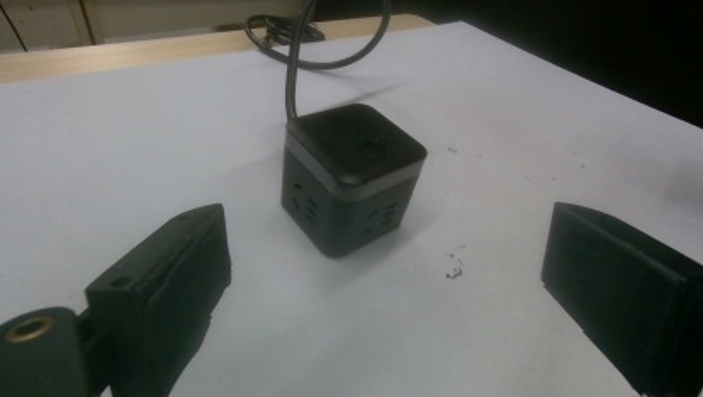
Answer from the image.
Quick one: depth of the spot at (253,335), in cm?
16.7cm
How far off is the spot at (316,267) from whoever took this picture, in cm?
20.0cm
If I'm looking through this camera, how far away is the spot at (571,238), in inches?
3.3in
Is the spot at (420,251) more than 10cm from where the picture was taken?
yes
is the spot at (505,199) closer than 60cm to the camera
yes
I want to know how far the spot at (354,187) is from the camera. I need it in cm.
17.0cm
